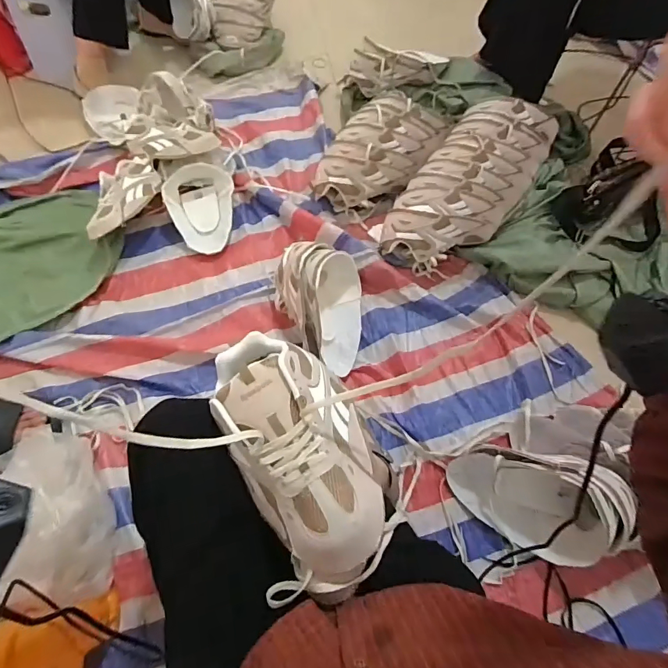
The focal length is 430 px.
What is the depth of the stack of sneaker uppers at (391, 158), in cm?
107.5
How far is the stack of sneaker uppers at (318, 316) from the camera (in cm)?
89.9
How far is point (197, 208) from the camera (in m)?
1.020
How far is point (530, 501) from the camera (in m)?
0.654
